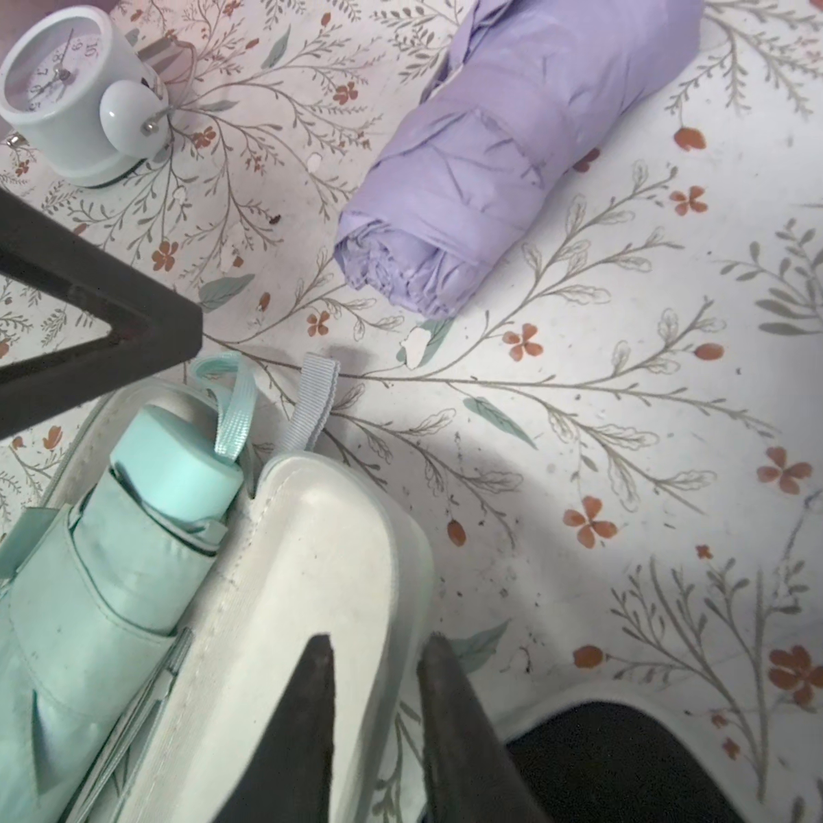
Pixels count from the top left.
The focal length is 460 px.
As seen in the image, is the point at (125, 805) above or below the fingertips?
Below
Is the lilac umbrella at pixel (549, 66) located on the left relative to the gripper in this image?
No
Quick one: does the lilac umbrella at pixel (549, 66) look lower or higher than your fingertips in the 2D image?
Higher
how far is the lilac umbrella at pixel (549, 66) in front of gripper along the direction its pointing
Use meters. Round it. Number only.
0.12
